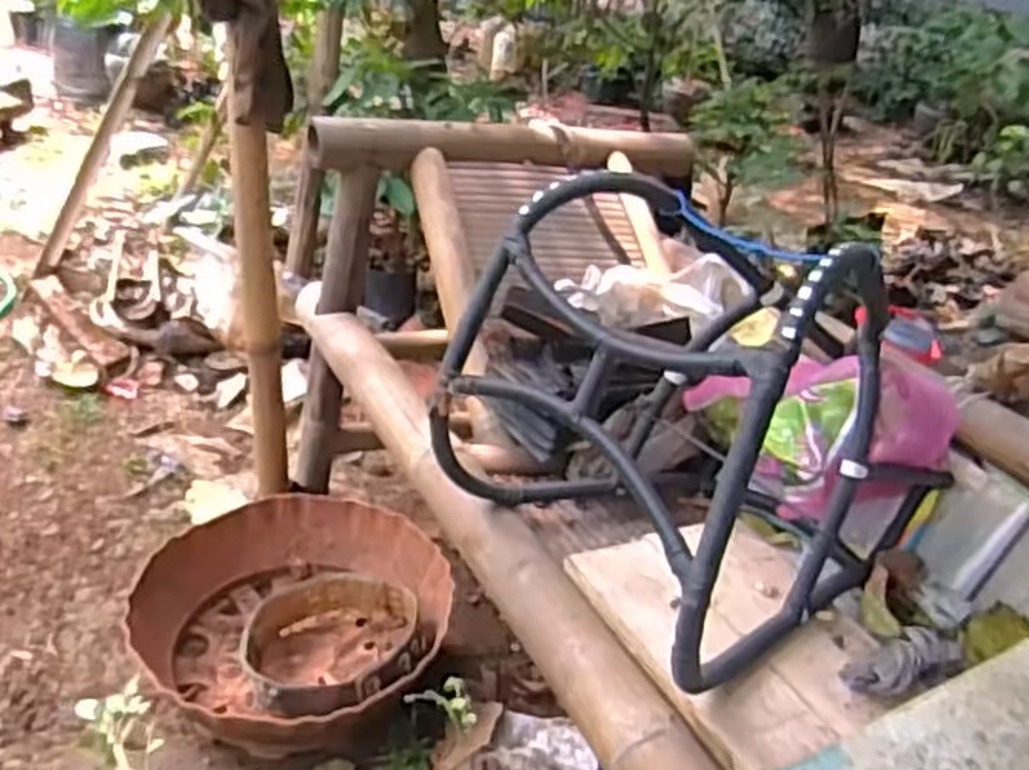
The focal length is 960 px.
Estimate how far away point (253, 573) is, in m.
1.119
